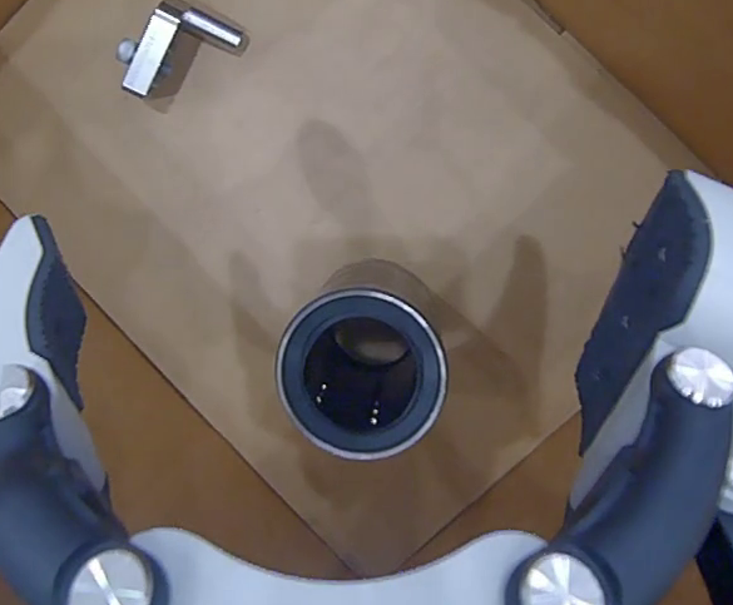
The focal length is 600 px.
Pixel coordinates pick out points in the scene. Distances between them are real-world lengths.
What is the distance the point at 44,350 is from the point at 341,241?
0.522 ft

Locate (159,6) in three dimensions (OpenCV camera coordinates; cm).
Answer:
(-8.0, -11.1, 21.0)

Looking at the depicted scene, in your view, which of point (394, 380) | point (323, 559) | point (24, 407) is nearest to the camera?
point (24, 407)

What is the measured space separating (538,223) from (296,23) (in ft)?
0.417

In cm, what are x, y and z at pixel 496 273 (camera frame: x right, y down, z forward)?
(5.1, -1.1, 24.0)

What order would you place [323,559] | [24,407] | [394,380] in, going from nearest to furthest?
[24,407]
[394,380]
[323,559]

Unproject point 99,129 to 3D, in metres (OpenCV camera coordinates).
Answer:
(-0.114, -0.071, 0.242)

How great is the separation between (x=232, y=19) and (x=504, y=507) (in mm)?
220

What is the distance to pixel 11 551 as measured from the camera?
6.7cm

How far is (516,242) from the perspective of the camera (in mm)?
237

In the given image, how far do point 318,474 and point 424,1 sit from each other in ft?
0.644

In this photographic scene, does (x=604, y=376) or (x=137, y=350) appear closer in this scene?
(x=604, y=376)

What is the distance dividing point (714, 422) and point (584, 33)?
0.184 meters

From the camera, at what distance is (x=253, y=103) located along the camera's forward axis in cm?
23.5

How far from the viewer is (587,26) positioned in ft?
0.672

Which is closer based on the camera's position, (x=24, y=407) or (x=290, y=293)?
(x=24, y=407)

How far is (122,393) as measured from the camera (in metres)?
0.234

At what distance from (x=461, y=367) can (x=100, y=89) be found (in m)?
0.189

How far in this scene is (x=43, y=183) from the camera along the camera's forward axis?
0.248m

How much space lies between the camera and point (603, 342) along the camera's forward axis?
0.101 meters

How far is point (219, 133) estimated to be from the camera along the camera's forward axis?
9.38 inches

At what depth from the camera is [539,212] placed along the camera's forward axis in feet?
0.768
